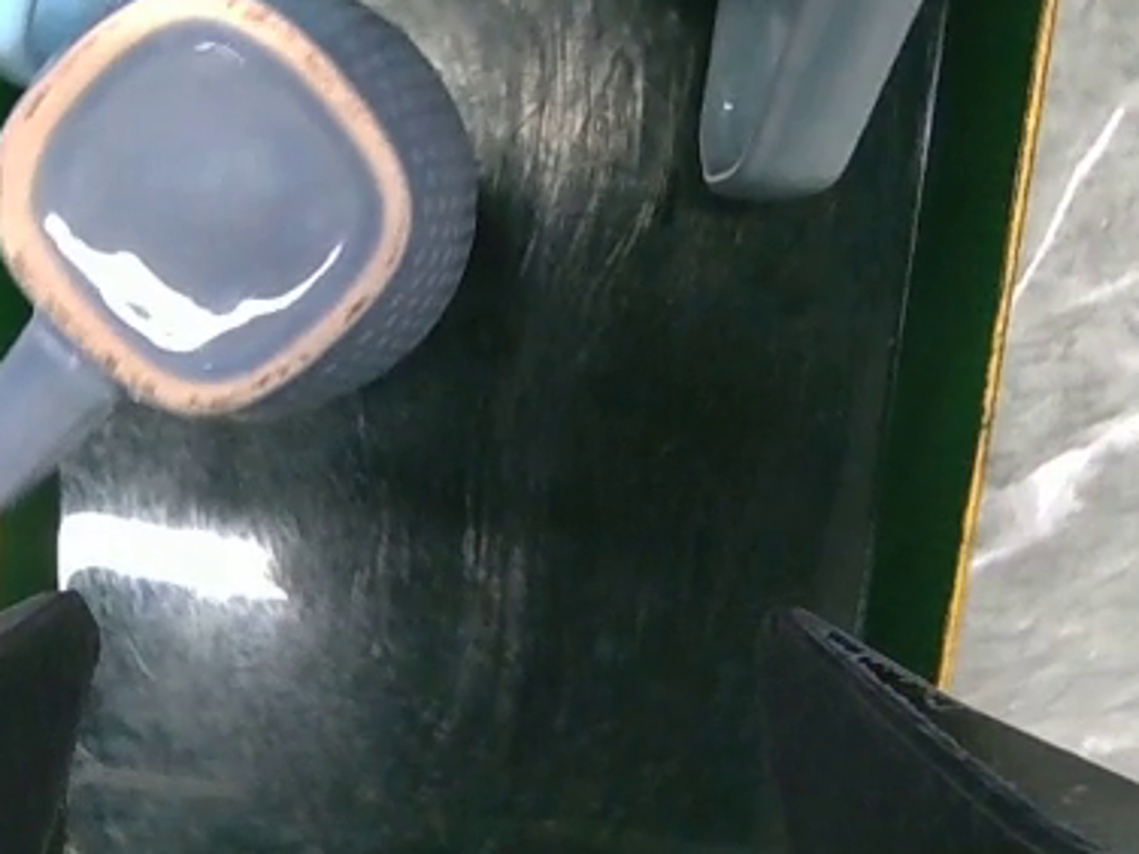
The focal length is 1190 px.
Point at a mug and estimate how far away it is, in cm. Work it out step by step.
Pixel: (231, 195)
Opposite edges: (115, 6), (242, 417)
Size in the image = sqrt((242 - 115)**2 + (417 - 6)**2) = 430 px
Actual size ~ 4.7 cm
Distance from the camera = focal length * actual size / size in the image = 1190 * 4.7 / 430 = 13.0 cm
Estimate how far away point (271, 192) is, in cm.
13.3
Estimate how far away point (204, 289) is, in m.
0.135
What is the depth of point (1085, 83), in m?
0.224
